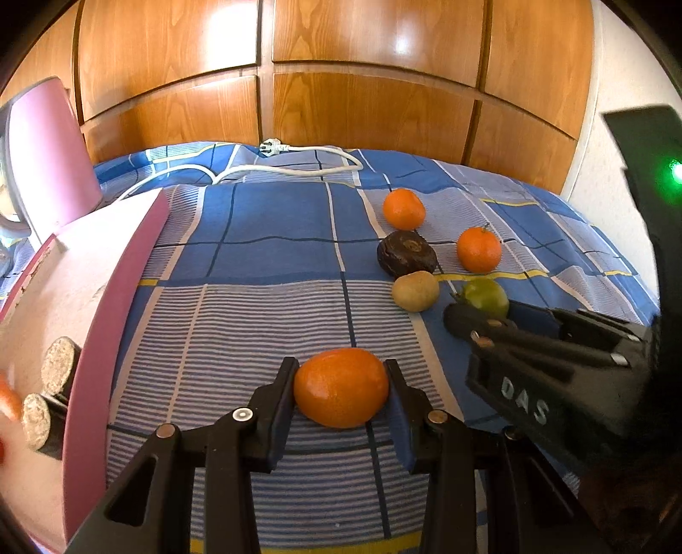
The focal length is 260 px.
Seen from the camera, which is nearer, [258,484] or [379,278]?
[258,484]

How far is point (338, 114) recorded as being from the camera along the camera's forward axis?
1.142ft

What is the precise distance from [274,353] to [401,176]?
28.1cm

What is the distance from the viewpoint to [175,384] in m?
0.10

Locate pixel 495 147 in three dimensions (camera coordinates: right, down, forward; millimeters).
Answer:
(321, -306, 402)

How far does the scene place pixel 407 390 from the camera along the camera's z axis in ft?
0.30

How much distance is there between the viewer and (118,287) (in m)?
0.12

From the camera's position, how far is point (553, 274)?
19.7 cm

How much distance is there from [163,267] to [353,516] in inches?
7.70

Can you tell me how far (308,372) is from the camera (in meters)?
0.10

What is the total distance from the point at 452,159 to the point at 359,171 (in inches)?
10.07

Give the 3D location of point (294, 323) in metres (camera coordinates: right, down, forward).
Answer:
(-0.024, 0.015, 0.141)

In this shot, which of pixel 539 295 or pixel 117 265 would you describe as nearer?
pixel 117 265

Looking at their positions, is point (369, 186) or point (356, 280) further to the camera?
point (369, 186)

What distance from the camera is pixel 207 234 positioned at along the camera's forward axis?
196 mm

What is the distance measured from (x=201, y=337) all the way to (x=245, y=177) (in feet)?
0.64

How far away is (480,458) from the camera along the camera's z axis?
0.195 ft

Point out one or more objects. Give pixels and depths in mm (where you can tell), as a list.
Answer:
- blue checked bedspread (264,238): 194 mm
- wooden headboard (341,64)
- orange (341,387): 92 mm
